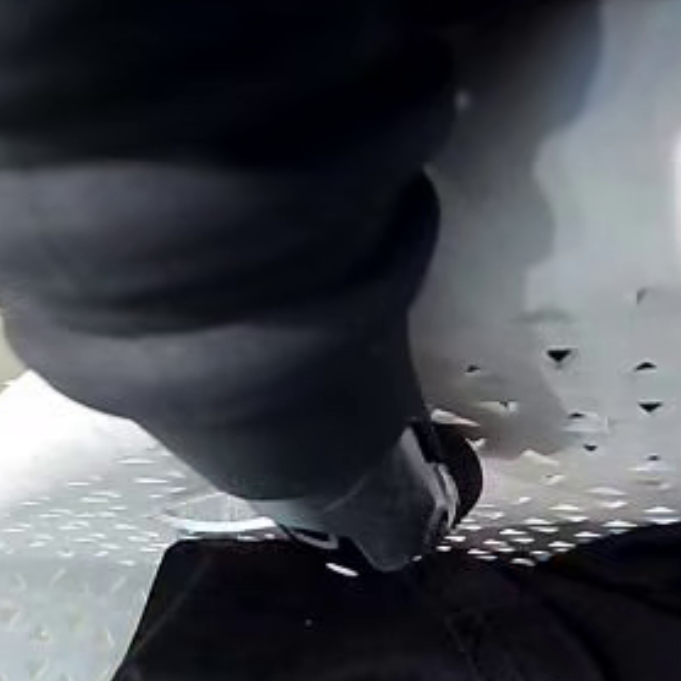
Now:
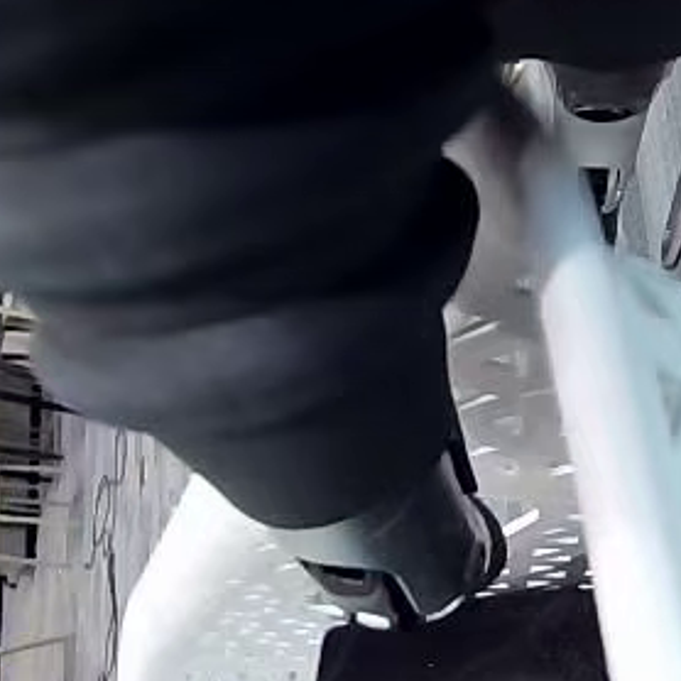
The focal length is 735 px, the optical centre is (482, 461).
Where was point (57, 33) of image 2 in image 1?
on the gripper
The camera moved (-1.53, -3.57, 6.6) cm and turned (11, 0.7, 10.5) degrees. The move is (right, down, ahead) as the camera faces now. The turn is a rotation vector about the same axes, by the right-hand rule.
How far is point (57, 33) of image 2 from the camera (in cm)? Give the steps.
Match in image 1: it moves with the camera, so can't triangulate
Estimated depth ≈ 4.0 cm
